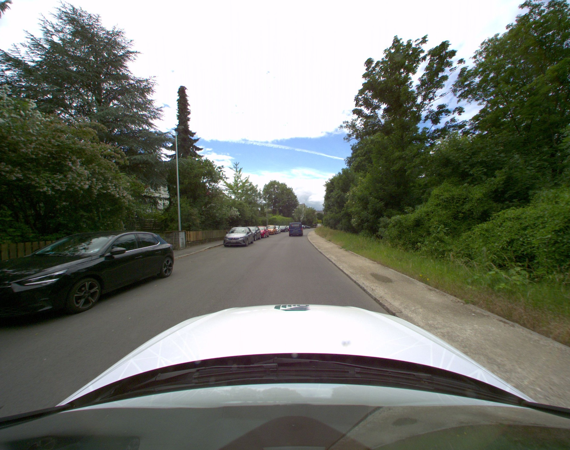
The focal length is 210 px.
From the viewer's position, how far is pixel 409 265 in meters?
6.09

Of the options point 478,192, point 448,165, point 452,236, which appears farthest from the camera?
point 448,165

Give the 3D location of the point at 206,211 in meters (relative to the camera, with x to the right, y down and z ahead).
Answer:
(-7.41, -1.05, 19.17)

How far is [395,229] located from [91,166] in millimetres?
13453

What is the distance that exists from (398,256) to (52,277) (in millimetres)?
8889

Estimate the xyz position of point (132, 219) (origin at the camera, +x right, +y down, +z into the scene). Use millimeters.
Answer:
(-7131, -182, 9752)

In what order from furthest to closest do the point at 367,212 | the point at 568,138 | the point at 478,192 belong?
the point at 367,212
the point at 478,192
the point at 568,138

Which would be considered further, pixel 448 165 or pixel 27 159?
pixel 448 165

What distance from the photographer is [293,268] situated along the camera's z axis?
24.5 feet

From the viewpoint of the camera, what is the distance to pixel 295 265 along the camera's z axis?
8071 millimetres

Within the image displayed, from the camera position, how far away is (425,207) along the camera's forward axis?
10.8 metres

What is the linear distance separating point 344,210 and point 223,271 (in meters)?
17.2

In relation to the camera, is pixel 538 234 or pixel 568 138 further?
pixel 568 138

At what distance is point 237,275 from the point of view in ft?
21.6

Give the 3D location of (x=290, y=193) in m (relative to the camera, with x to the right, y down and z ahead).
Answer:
(0.53, -10.39, 73.97)

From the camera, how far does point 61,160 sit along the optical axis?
21.3 feet

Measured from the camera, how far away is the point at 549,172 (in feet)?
31.0

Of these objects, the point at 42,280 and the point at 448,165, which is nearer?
the point at 42,280

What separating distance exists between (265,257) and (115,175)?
679cm

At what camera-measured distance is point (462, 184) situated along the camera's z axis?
1110 cm

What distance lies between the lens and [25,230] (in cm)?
612

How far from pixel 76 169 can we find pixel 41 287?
15.5 ft

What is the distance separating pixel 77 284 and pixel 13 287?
78 cm
